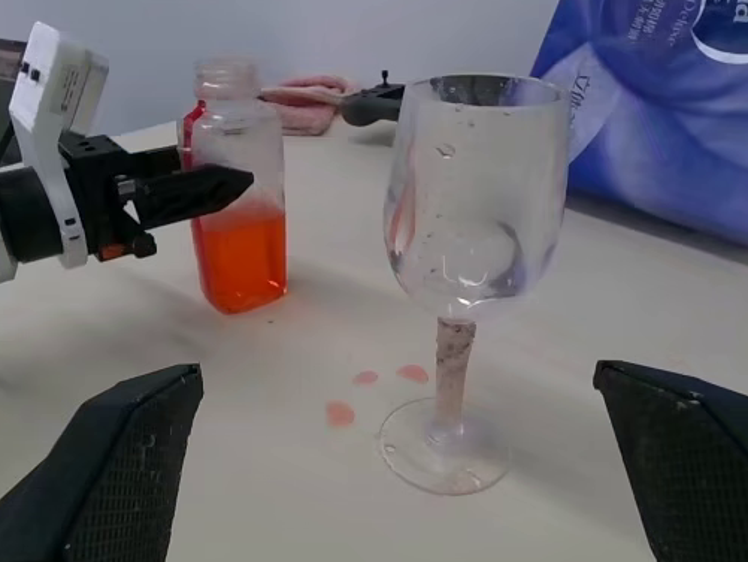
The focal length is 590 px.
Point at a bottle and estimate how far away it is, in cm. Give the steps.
Pixel: (233, 129)
Endpoints: (224, 58), (244, 312)
Span in the image = sqrt((244 - 224)^2 + (312 - 58)^2) = 255 px
Actual span ≈ 16.6 cm
Depth = focal length * actual span / span in the image = 590 * 16.6 / 255 = 38.4 cm
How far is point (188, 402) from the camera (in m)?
0.095
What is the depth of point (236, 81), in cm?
35.7
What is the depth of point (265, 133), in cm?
38.1
